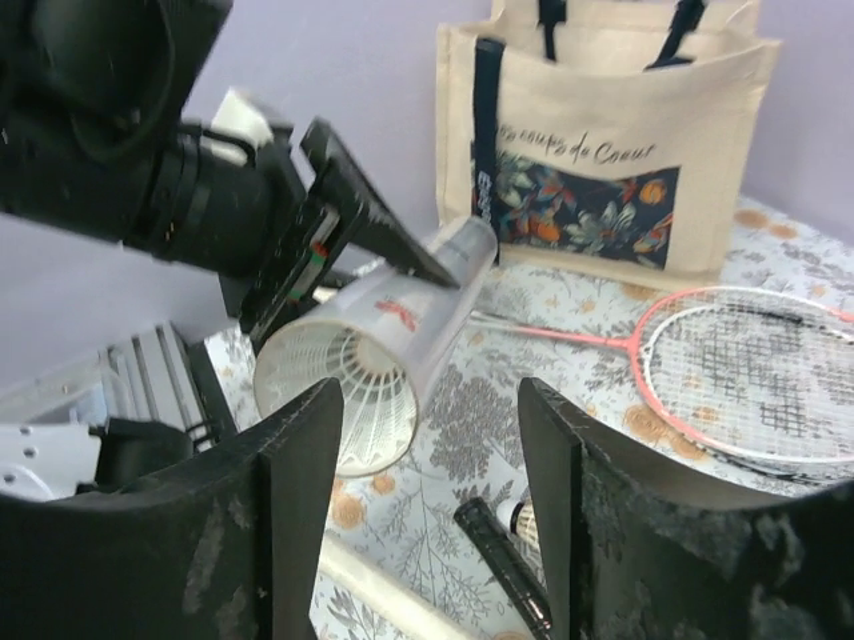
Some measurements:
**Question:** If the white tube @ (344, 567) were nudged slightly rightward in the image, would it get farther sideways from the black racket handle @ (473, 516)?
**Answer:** no

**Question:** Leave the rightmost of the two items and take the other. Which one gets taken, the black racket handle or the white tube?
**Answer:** the white tube

